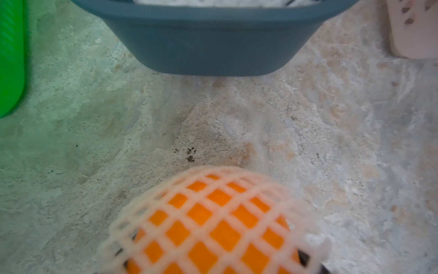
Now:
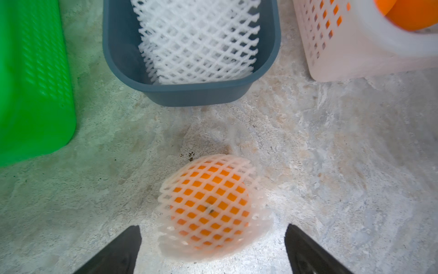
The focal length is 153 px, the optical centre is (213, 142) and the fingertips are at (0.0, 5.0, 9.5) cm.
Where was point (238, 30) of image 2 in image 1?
out of view
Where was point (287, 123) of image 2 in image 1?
[346, 120]
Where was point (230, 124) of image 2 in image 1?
[255, 111]
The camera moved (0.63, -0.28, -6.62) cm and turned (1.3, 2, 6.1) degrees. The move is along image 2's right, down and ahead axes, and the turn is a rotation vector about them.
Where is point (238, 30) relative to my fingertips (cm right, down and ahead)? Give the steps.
In image 1: out of view, so can't triangulate
Depth ≈ 14.0 cm
Right of the camera ≈ 2.2 cm
Down from the camera ≈ -9.6 cm
From the fingertips = (right, down, depth) − fingertips = (2.2, -9.6, 14.0) − (0.0, 5.0, 9.5) = (2.2, -14.6, 4.5) cm
Between the fingers? no
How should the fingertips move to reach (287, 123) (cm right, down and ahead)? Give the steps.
In image 1: (346, 120)
Lens distortion: small
Corrected for the turn = (346, 120) rotated by (-1.3, -2, -6.1) degrees = (334, 111)
Parallax in x = 334 − 287 = 47 px
Pixels from centre = 334 − 213 = 121 px
Depth = (focal length × move right − pixels from centre × move ahead) / parallax = (153 × 0.63 − 121 × (-6.62)) / 47 = (96.39 − (-801.02)) / 47 = 897.41 / 47 = 19.1 cm
Right of the camera ≈ 9.2 cm
Down from the camera ≈ -2.2 cm
From the fingertips = (right, down, depth) − fingertips = (9.2, -2.2, 19.1) − (0.0, 5.0, 9.5) = (9.2, -7.2, 9.6) cm
Between the fingers? no
